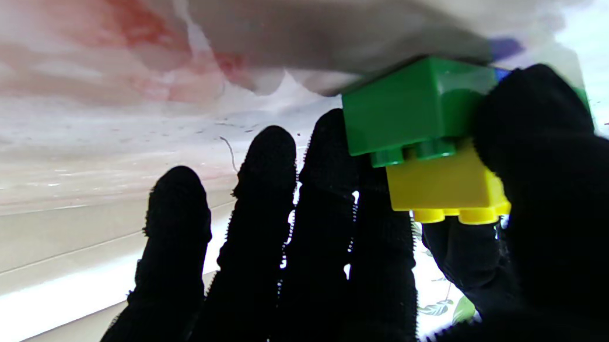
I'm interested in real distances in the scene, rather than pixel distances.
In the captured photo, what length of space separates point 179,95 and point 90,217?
0.41 meters

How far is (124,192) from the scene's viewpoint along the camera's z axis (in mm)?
321

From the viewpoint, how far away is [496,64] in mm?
89

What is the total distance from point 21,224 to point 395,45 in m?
0.47

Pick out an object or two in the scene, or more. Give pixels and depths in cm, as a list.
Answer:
- yellow brick (443, 188): 8.7 cm

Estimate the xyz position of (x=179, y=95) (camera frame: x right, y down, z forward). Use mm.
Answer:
(-32, -19, 80)

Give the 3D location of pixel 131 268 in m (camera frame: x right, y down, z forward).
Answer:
(-0.231, 0.130, 0.422)

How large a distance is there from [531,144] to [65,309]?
484 millimetres

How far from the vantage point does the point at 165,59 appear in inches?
2.39

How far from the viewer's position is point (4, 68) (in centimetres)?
5.4

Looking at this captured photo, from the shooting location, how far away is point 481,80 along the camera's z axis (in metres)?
0.09

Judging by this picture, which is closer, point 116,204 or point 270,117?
point 270,117

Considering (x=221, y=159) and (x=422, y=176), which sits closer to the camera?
(x=422, y=176)

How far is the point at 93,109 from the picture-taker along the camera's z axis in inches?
3.17

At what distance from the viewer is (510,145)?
0.07 metres

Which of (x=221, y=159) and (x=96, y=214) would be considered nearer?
(x=221, y=159)

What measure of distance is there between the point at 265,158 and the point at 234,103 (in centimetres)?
1.9

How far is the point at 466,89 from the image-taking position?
0.08 meters
